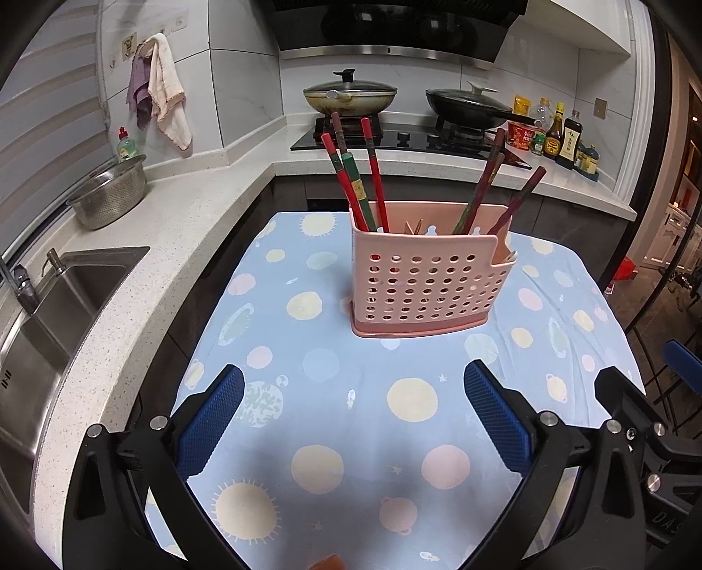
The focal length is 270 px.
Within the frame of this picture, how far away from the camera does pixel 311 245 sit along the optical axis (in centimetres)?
44.8

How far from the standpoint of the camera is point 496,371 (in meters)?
0.276

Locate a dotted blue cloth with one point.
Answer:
(334,421)

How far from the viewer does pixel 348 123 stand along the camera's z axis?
2.646ft

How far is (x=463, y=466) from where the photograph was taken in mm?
201

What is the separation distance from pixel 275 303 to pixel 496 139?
0.332 meters

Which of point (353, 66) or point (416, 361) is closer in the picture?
point (416, 361)

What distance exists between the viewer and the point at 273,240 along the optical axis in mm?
462

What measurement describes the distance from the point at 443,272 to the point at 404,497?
21.9 cm

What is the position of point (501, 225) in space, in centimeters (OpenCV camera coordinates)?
(14.1, -5.6, 22.3)

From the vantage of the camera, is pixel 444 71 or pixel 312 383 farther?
pixel 444 71

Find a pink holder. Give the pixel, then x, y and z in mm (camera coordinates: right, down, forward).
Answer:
[428, 281], at (77, -3, 263)

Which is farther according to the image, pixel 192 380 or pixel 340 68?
pixel 340 68

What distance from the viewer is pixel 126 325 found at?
24.7 cm

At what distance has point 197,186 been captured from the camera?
0.555 meters

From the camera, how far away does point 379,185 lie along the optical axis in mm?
250

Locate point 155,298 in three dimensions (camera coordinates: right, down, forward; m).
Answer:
(-0.253, 0.018, 0.281)

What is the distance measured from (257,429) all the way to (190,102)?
771 millimetres

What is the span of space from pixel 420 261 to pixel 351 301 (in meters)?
0.140
